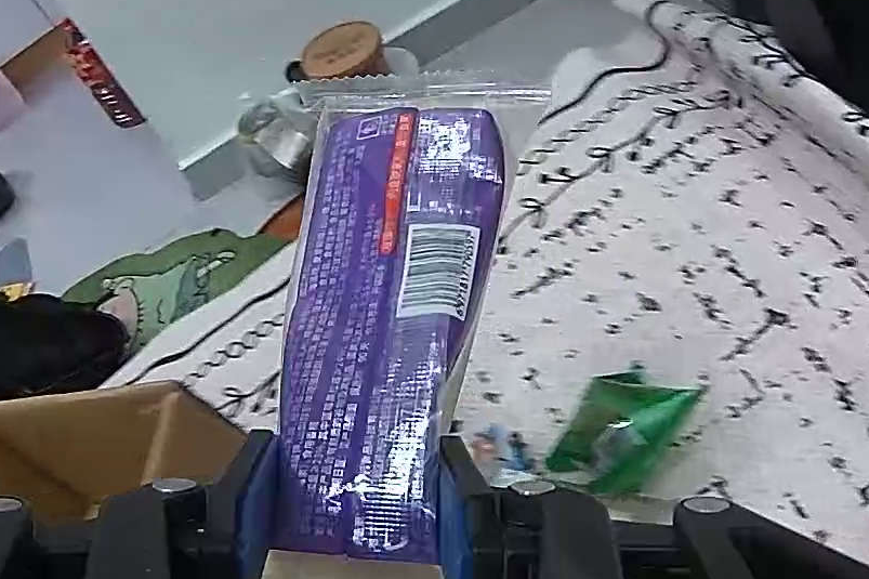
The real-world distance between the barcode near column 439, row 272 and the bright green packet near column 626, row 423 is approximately 6 in.
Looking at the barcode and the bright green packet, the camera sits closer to the barcode.
